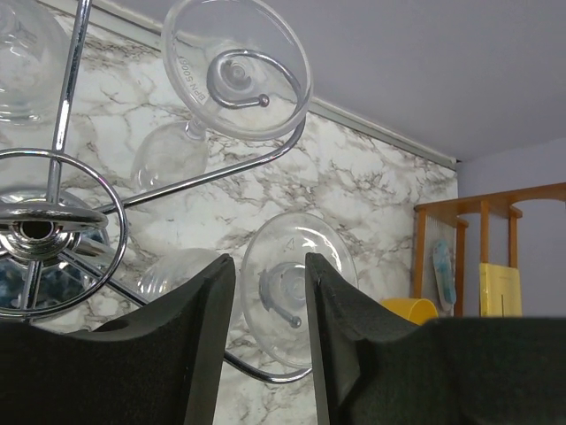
<question>For the log: distance between the spot at pixel (110, 129) and the spot at pixel (517, 187), in millimetres? Just the number.</question>
<answer>881</answer>
<question>Check: the spot at pixel (517, 187) nearer than 2000 mm to camera? (Y/N)</question>
<answer>Y</answer>
<question>depth of the spot at pixel (119, 266)
I need it in millimetres. Just the number.</question>
<answer>418</answer>
<question>What's the camera's distance to the spot at pixel (483, 267), in millimetres? Just the number.</question>
<answer>604</answer>
<question>Measure the straight-line distance from the spot at pixel (210, 28) to the spot at pixel (483, 267). I need it in millimetres. Just the number.</question>
<answer>618</answer>
<question>How much distance separates the camera from the spot at pixel (210, 28), in millimetres? Just the number.</question>
<answer>145</answer>
